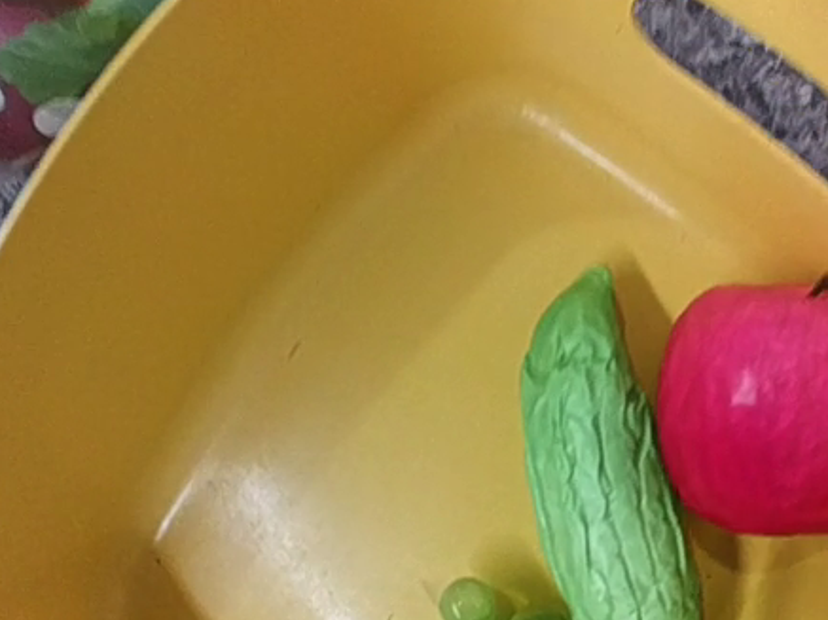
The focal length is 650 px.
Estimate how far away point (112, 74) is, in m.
0.104
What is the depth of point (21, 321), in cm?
12.2
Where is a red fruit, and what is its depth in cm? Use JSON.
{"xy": [789, 387], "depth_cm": 13.9}
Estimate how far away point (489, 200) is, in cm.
21.3
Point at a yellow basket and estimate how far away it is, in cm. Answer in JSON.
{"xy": [216, 437], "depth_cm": 22.1}
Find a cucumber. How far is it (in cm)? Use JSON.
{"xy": [612, 539], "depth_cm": 16.7}
